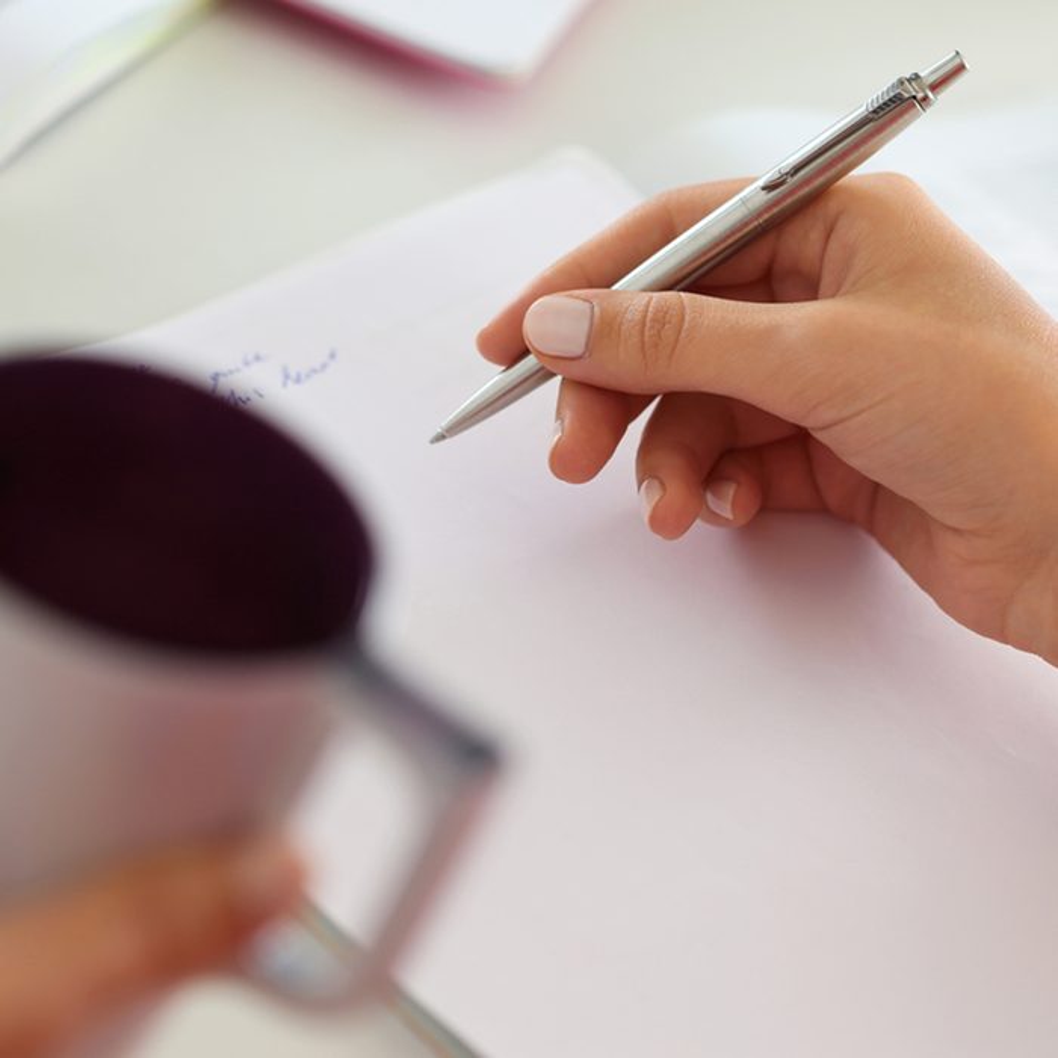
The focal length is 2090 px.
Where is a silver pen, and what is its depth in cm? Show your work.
Pixel: (742, 215)
Edges: (430, 442), (960, 61)
Size in pixels = √((960 - 430)² + (442 - 61)²) = 653 px
Actual size ≈ 12.8 cm
Distance = focal length · actual size / size in pixels = 2090 · 12.8 / 653 = 41.0 cm
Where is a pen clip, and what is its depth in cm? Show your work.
Pixel: (853, 127)
Edges: (761, 186), (925, 82)
Size in pixels = √((925 - 761)² + (186 - 82)²) = 194 px
Actual size ≈ 3.7 cm
Distance = focal length · actual size / size in pixels = 2090 · 3.7 / 194 = 39.9 cm
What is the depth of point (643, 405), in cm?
44.3
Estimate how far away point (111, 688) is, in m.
0.22
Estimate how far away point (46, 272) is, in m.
0.46
